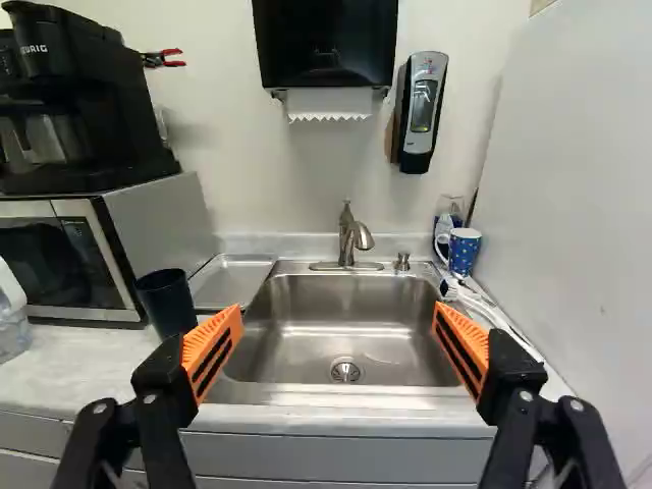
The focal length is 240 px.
<question>Rotate this picture by 180°. Which side is the dark cup located at <164, 290> on relative to the blue mug located at <463, 239>, right or left?</question>
<answer>right</answer>
<question>Moving straight from the camera at a steady speed, which of the dark cup located at <164, 290> or the blue mug located at <463, 239> would be reached later?</question>
<answer>the blue mug</answer>
<question>Someone behind the camera is looking at the blue mug located at <463, 239>. Which way should they turn their head to see the dark cup located at <164, 290>, right or left?</question>
<answer>left</answer>
